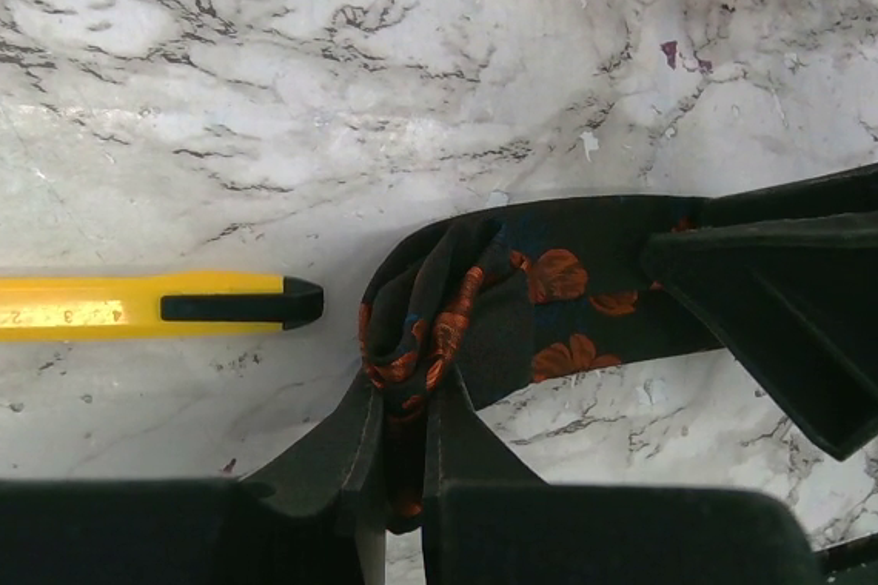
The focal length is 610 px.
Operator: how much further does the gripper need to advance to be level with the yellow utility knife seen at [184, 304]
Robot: 0.009m
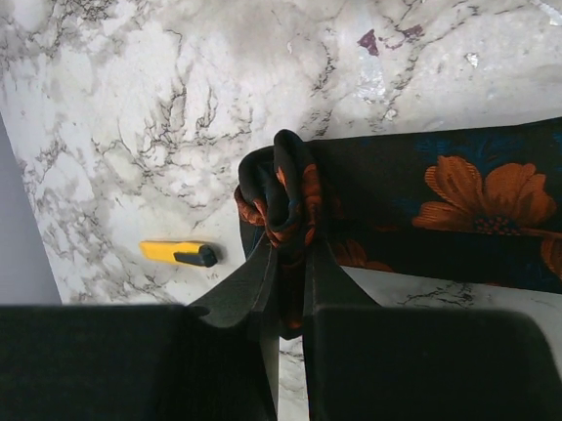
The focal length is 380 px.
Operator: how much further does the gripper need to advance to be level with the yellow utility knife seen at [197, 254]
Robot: 0.035m
